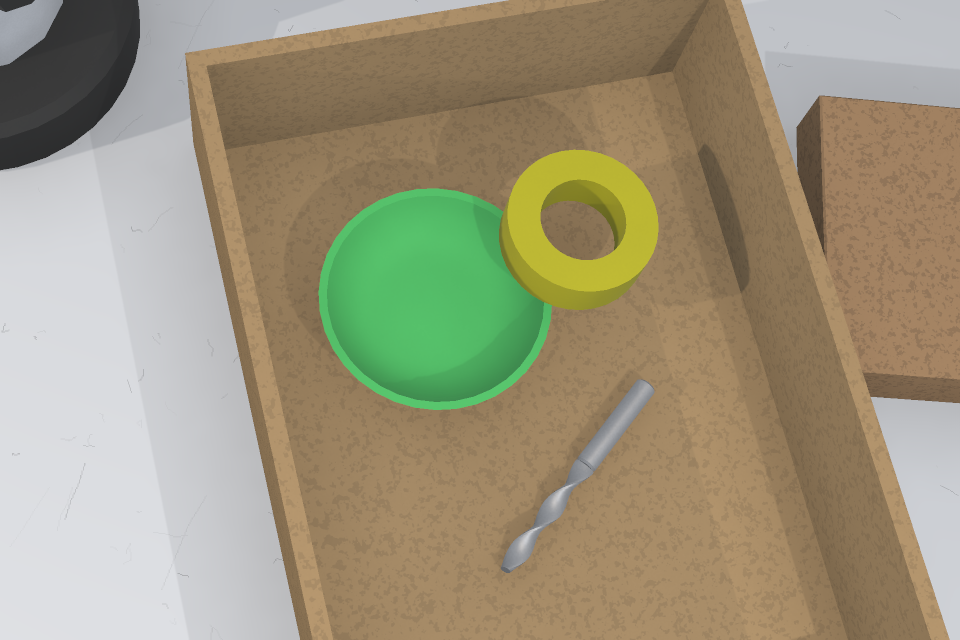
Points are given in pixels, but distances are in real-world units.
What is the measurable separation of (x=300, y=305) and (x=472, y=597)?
0.413ft

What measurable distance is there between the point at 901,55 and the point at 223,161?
299mm

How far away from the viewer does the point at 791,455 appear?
0.628 m

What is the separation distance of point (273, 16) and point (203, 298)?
12.2cm

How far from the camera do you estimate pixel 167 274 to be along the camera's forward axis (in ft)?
2.046

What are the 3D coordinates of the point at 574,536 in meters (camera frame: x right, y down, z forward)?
(0.035, 0.079, 0.608)

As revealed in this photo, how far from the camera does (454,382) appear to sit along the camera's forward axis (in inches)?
24.16

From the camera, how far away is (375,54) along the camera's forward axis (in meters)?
0.594

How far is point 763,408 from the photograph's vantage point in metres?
0.633

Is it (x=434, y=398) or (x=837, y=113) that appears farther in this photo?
(x=837, y=113)

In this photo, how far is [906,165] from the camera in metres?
0.641

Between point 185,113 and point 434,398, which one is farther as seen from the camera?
point 185,113

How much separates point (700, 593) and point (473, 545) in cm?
8.5

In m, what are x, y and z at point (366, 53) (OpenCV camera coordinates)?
(-0.040, -0.095, 0.591)

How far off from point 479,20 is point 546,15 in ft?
0.085

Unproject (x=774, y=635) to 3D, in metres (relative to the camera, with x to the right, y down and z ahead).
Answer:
(0.107, 0.115, 0.606)

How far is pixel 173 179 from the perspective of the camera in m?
0.636

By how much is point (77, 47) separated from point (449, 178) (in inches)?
5.81

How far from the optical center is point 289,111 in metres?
0.621

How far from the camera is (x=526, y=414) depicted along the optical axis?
621mm
